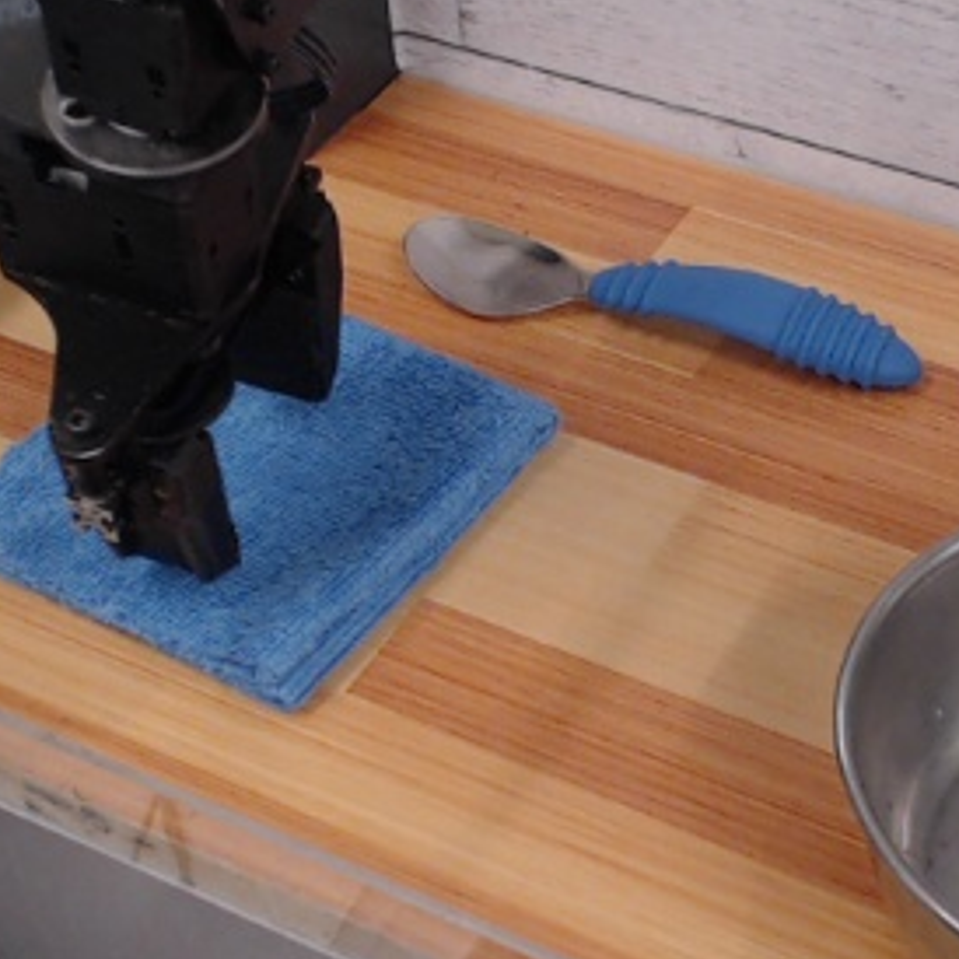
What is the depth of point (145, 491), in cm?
42.1
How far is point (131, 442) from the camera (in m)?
0.410
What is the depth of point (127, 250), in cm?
40.5
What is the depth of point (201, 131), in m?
0.381
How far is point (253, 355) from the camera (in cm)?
48.7
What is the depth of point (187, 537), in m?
0.431
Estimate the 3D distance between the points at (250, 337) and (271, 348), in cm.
0.5
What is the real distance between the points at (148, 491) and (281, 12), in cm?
10.0
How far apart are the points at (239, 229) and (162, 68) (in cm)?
5.3
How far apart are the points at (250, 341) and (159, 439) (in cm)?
7.3
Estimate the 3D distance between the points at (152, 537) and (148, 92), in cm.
11.2
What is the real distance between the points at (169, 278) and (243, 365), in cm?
8.4
